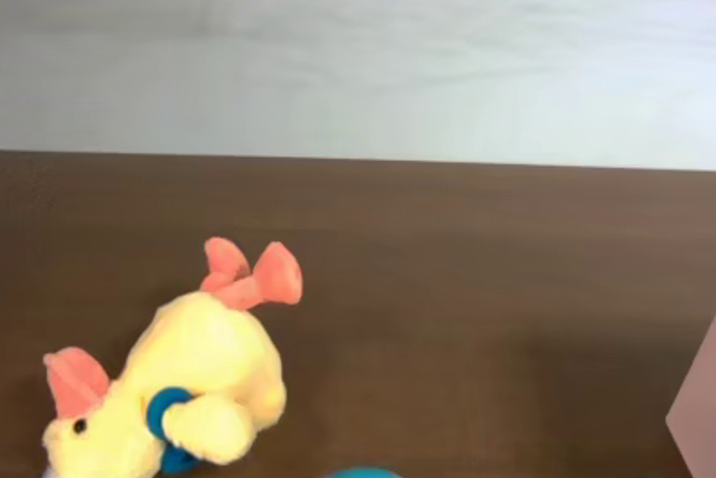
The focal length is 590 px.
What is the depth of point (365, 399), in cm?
32.0
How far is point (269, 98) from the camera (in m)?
0.572
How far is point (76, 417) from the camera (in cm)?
24.8
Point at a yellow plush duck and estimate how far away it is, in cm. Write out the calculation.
Location: (195, 395)
Endpoints: (49, 473), (300, 295)
Apparent size = √((300 - 49)² + (473 - 295)²) = 308 px
True size ≈ 13.2 cm
Distance from the camera = focal length × true size / apparent size = 590 × 13.2 / 308 = 25.3 cm
